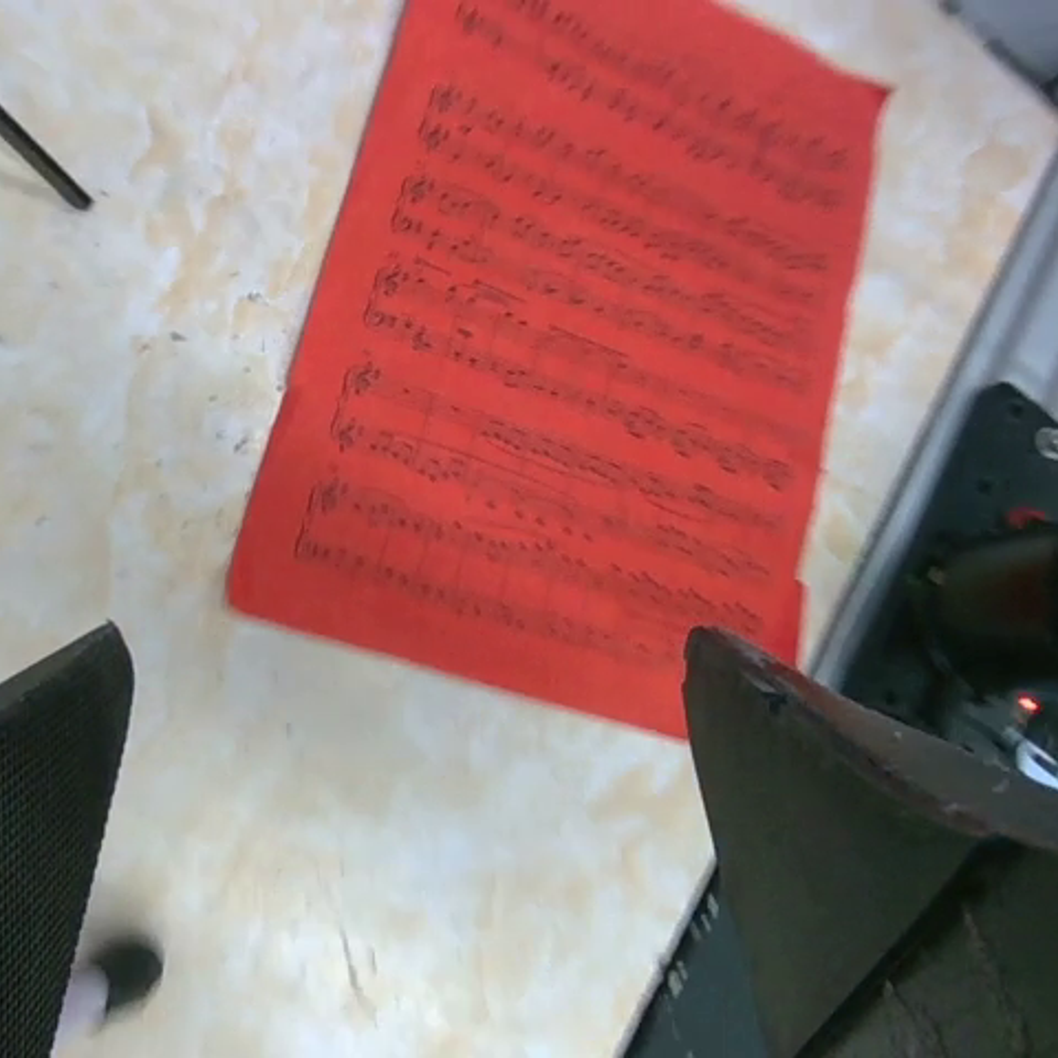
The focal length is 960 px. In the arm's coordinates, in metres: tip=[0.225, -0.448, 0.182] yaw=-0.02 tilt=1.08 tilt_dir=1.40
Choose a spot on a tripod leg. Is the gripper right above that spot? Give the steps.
Tripod leg: at (18, 137)
Where the gripper would land: (267, 683)
Offset right in the image ≈ -0.083 m
Offset up in the image ≈ 0.157 m
Image right, in the arm's axes = (cos(yaw), sin(yaw)) = (cos(-0.02), sin(-0.02)) = (1.000, -0.020)
Image up, in the arm's axes = (-sin(yaw), cos(yaw)) = (0.020, 1.000)
Move = offset right × image right + offset up × image up = -0.083 × (1.000, -0.020) + 0.157 × (0.020, 1.000) = (-0.080, 0.159) m
New position = tip + move = (0.225, -0.448) + (-0.080, 0.159) = (0.145, -0.289) m
Distance to move = √((-0.080)² + 0.159²) = 0.178 m
Lined up (within 0.02 m)? 0.178 ≥ 0.02, so no
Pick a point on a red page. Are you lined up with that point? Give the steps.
Red page: at (532, 505)
Where the gripper would land: (267, 683)
Offset right in the image ≈ 0.092 m
Offset up in the image ≈ 0.064 m
Image right, in the arm's axes = (cos(yaw), sin(yaw)) = (cos(-0.02), sin(-0.02)) = (1.000, -0.020)
Image up, in the arm's axes = (-sin(yaw), cos(yaw)) = (0.020, 1.000)
Move = offset right × image right + offset up × image up = 0.092 × (1.000, -0.020) + 0.064 × (0.020, 1.000) = (0.093, 0.062) m
New position = tip + move = (0.225, -0.448) + (0.093, 0.062) = (0.318, -0.386) m
Distance to move = √(0.093² + 0.062²) = 0.112 m
Lined up (within 0.02 m)? 0.112 ≥ 0.02, so no
